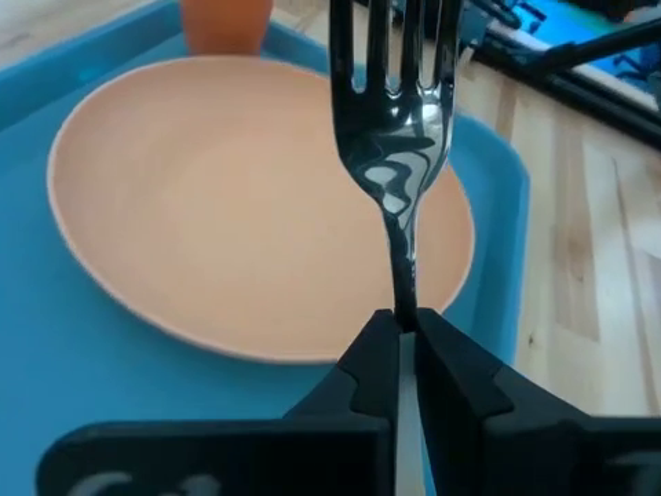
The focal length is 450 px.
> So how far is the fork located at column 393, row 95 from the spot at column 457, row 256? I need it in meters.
Approximately 0.206 m
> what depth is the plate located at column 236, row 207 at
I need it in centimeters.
Approximately 29.8 cm
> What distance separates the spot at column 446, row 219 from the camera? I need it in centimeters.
Approximately 31.3 cm
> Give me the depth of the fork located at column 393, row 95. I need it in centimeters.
Approximately 9.3 cm
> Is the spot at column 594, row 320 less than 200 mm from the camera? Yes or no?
No
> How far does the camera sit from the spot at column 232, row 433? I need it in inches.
Approximately 1.4 in
